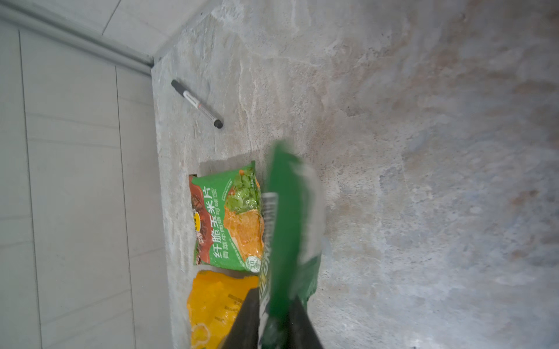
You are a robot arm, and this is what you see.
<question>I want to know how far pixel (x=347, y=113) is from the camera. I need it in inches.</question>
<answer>7.1in</answer>
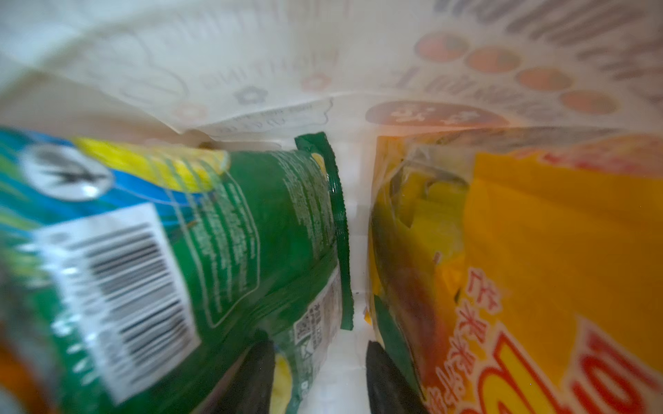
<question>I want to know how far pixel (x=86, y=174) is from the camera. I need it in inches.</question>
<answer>2.0in</answer>
